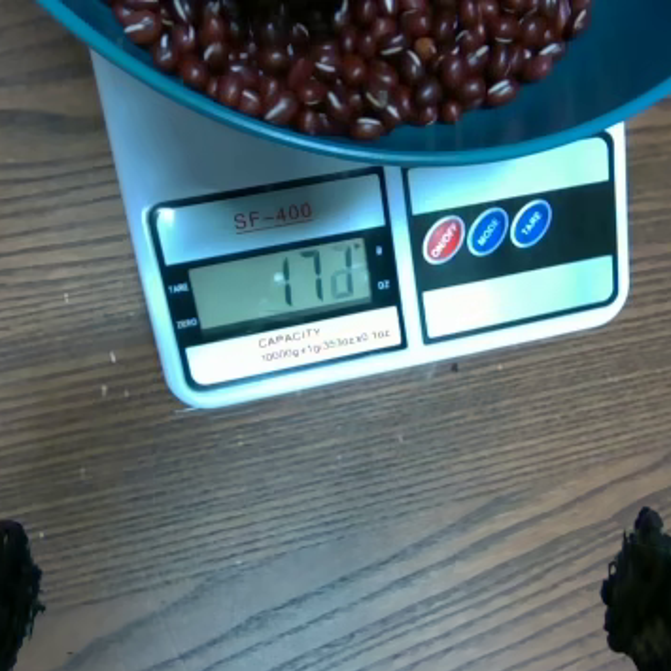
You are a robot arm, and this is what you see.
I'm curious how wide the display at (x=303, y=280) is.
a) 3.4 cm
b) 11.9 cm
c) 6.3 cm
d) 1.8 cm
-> d
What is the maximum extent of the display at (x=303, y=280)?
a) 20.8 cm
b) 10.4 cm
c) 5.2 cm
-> c
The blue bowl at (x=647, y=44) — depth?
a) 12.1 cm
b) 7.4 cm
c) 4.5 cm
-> a
